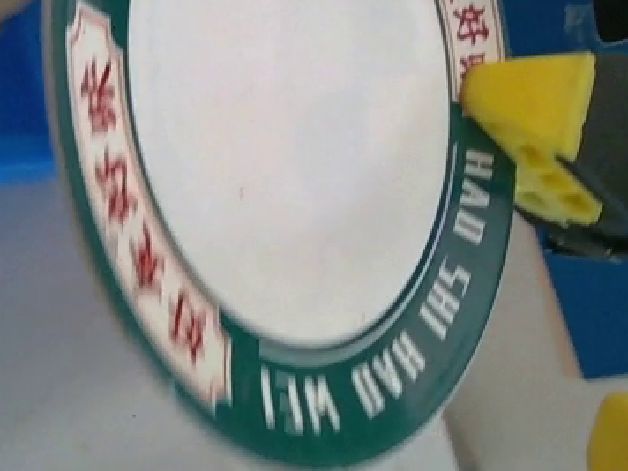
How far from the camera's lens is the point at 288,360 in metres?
0.159

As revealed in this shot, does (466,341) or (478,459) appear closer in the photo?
(466,341)

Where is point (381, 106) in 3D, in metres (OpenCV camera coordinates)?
(0.019, -0.038, 0.204)

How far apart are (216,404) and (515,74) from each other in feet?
0.488

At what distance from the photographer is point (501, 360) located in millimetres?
757

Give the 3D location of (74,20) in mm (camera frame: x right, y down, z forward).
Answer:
(-37, -34, 103)

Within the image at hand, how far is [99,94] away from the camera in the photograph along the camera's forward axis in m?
0.111

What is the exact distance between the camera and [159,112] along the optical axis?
0.133 metres

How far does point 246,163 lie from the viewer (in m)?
0.160

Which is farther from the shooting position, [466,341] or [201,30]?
[466,341]

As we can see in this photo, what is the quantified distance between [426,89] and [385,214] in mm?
45

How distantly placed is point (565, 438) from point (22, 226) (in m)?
0.604

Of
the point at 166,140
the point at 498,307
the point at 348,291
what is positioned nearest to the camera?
the point at 166,140

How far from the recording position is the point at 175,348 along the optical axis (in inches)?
4.89

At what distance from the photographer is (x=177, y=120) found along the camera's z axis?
13.8 cm

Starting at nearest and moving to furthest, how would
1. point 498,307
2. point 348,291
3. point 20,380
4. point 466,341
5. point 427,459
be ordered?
point 348,291 < point 466,341 < point 20,380 < point 427,459 < point 498,307

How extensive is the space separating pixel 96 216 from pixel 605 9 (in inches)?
9.76

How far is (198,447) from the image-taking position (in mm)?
406

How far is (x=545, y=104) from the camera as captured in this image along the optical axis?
8.65 inches

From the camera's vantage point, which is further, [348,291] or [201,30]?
[348,291]

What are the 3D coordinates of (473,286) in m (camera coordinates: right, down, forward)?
(0.048, 0.015, 0.221)

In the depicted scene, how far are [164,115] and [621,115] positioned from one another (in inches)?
6.07

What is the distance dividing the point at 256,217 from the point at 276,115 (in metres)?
0.028
